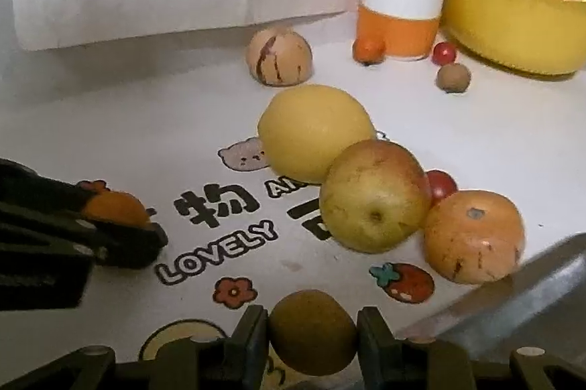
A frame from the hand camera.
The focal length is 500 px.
Is it untrue that the spotted orange fruit @ (x=473, y=237) is not left of the striped brown fruit @ (x=279, y=57)?
A: yes
B: no
B
Should a gripper that must stay clear of the spotted orange fruit @ (x=473, y=237) avoid moving right from the yellow-red apple, as seen by the camera?
A: yes
B: no
A
Would the small brown-green round fruit @ (x=312, y=342) need a longer hook than the white-and-orange jar to pull it in to the camera?
A: yes
B: no
B
Pulling a string tight with the striped brown fruit @ (x=279, y=57) as the anchor and the white-and-orange jar as the far end, which way does it stretch in the image, right or left?
A: left
B: right
B
